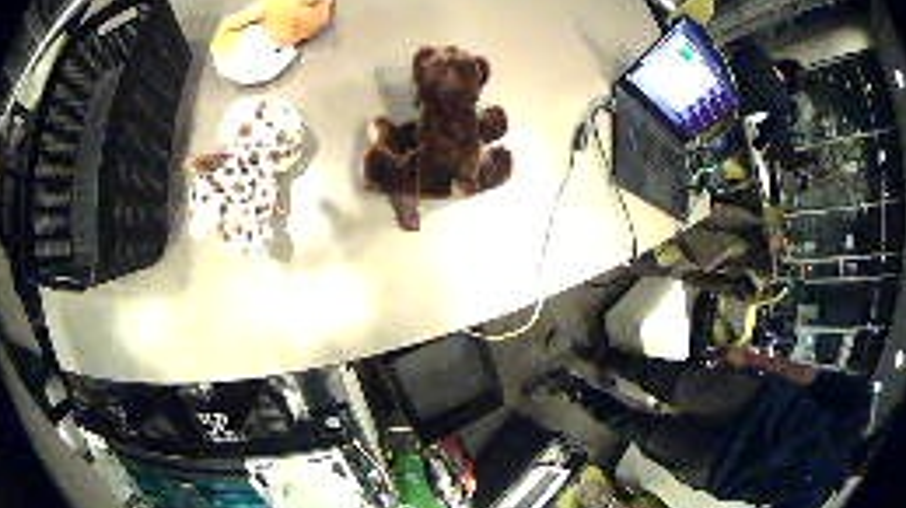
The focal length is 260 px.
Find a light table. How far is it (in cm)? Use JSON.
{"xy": [526, 12], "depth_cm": 44.4}
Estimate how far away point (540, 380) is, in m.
1.163
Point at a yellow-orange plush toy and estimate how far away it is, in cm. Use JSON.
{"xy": [274, 26], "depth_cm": 22.6}
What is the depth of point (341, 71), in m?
0.314
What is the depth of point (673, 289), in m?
1.110
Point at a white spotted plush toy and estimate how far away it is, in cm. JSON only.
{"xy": [246, 176], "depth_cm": 20.7}
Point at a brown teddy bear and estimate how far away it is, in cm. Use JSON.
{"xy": [439, 127], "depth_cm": 27.1}
